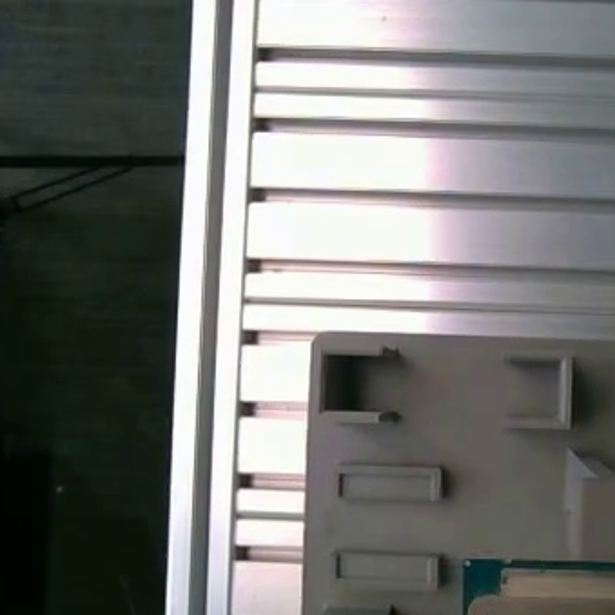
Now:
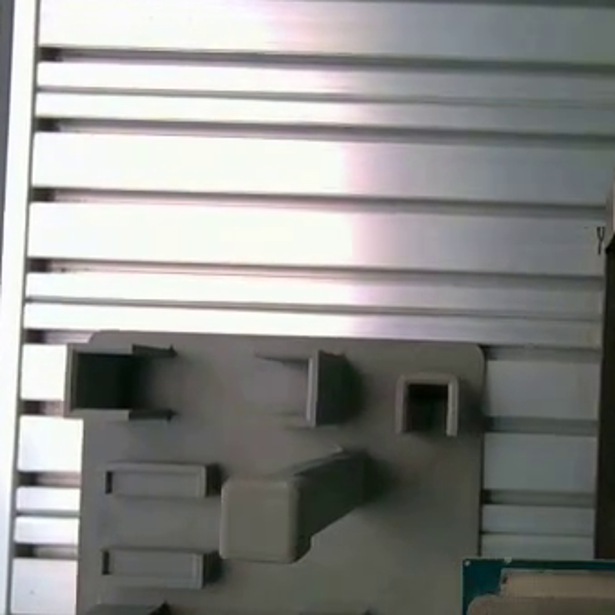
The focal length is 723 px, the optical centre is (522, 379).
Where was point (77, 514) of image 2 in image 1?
[299, 516]
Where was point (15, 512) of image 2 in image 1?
[235, 514]
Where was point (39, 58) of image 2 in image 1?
[256, 59]
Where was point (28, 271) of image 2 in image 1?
[246, 272]
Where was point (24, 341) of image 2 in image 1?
[243, 343]
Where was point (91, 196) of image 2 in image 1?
[302, 196]
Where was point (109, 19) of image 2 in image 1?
[328, 19]
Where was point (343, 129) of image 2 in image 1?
[565, 130]
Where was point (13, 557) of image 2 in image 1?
[233, 560]
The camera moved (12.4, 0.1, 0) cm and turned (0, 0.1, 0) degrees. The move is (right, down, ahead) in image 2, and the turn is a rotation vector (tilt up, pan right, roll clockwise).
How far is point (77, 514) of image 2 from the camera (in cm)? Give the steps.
Match in image 1: (299, 516)
Lens distortion: too large to triangulate
Estimated depth ≈ 39.9 cm
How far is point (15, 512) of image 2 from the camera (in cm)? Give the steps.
Match in image 1: (235, 514)
Lens distortion: too large to triangulate
Estimated depth ≈ 40.0 cm
